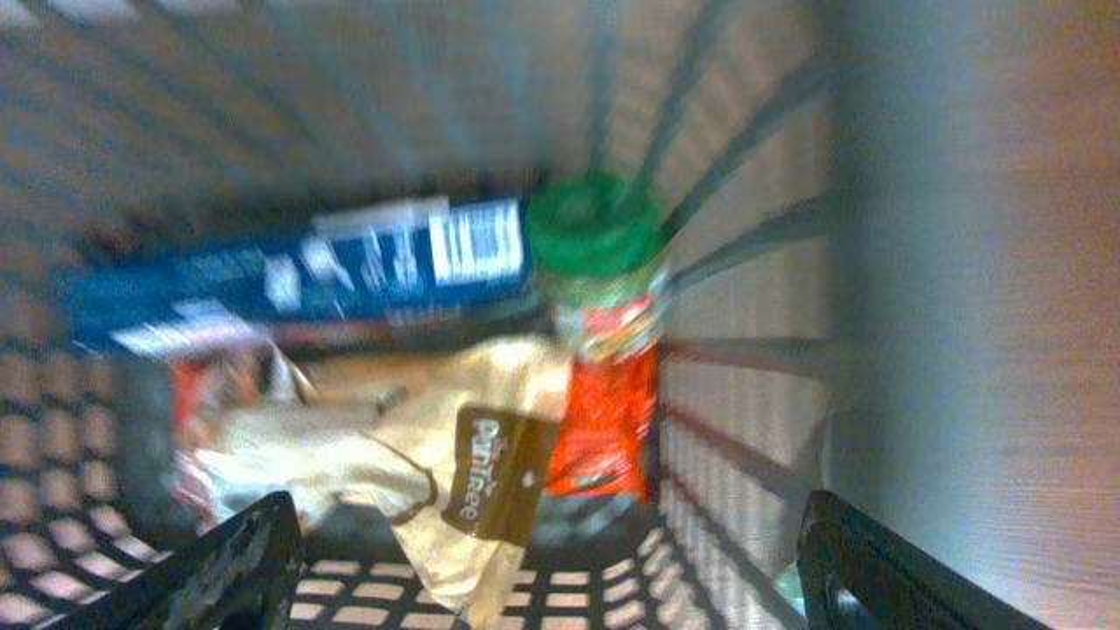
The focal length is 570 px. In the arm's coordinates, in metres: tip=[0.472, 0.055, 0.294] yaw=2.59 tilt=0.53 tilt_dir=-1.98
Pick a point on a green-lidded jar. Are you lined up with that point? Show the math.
Green-lidded jar: at (592, 221)
Where the gripper would land: (591, 413)
Gap right in the image ≈ 0.002 m
Gap up in the image ≈ 0.098 m
Image right, in the arm's axes = (cos(yaw), sin(yaw)) = (cos(2.59), sin(2.59)) = (-0.852, 0.524)
Image up, in the arm's axes = (-sin(yaw), cos(yaw)) = (-0.524, -0.852)
Move = gap right × image right + gap up × image up = 0.002 × (-0.852, 0.524) + 0.098 × (-0.524, -0.852) = (-0.053, -0.082) m
Target = tip + move = (0.472, 0.055) + (-0.053, -0.082) = (0.419, -0.027) m
Distance to move = √((-0.053)² + (-0.082)²) = 0.098 m
Lined up (within 0.02 m)? 0.098 ≥ 0.02, so no
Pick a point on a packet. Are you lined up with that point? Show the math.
Packet: at (433, 455)
Where the gripper would land: (591, 413)
Gap right in the image ≈ -0.083 m
Gap up in the image ≈ -0.020 m
Image right, in the arm's axes = (cos(yaw), sin(yaw)) = (cos(2.59), sin(2.59)) = (-0.852, 0.524)
Image up, in the arm's axes = (-sin(yaw), cos(yaw)) = (-0.524, -0.852)
Move = gap right × image right + gap up × image up = -0.083 × (-0.852, 0.524) + (-0.020) × (-0.524, -0.852) = (0.081, -0.026) m
Target = tip + move = (0.472, 0.055) + (0.081, -0.026) = (0.553, 0.029) m
Distance to move = √(0.081² + (-0.026)²) = 0.085 m
Lined up (within 0.02 m)? 0.085 ≥ 0.02, so no
